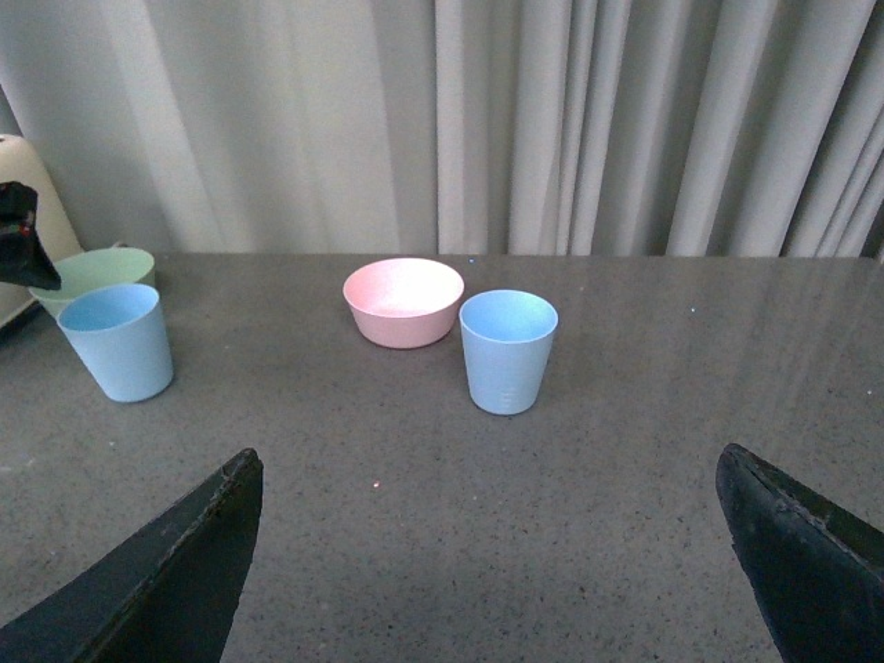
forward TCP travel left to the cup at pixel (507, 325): 341 millimeters
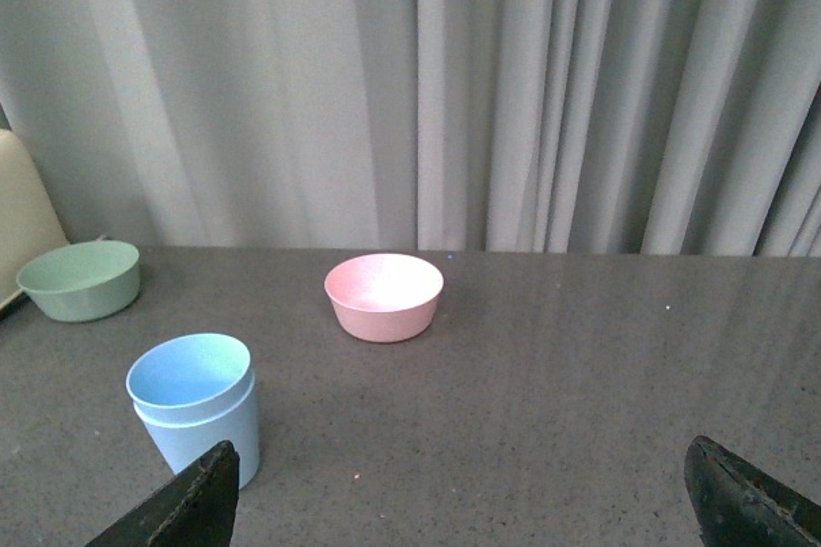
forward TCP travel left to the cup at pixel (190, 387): 239 millimeters
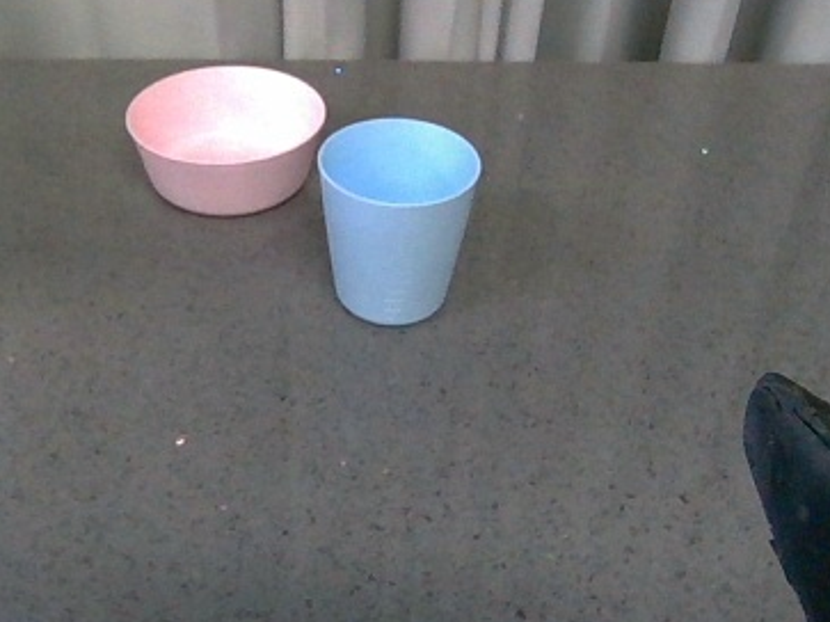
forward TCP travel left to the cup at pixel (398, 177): 342 millimeters
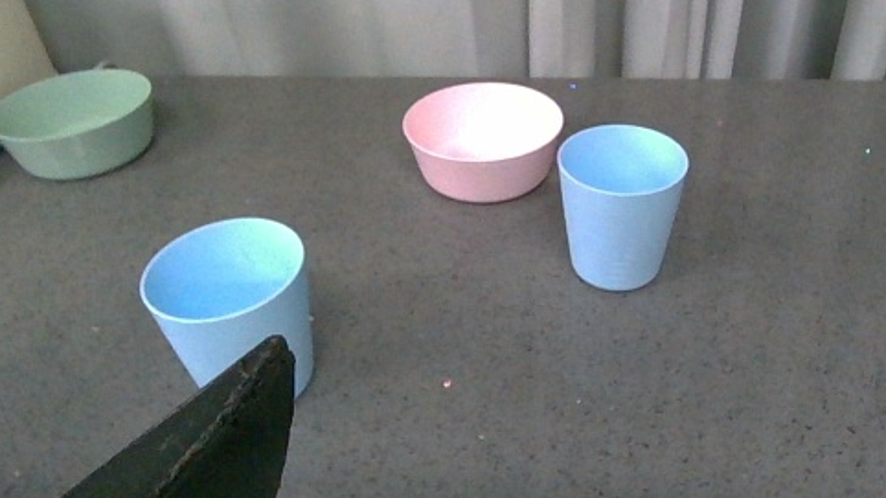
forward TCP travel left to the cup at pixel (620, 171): 342 millimeters
